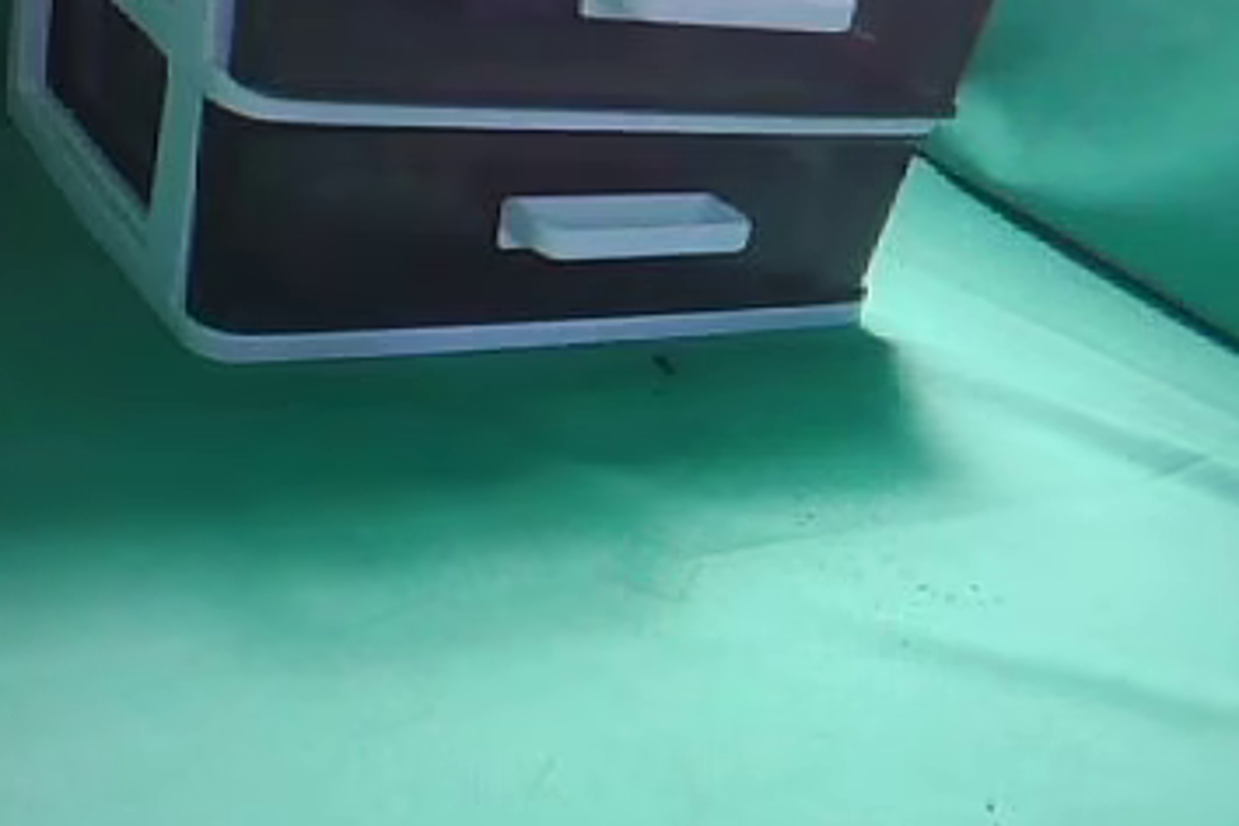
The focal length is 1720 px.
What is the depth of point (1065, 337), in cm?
85.2
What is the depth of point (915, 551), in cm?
64.6
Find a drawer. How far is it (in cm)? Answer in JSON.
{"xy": [330, 229], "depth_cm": 62.5}
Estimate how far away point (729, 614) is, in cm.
58.1
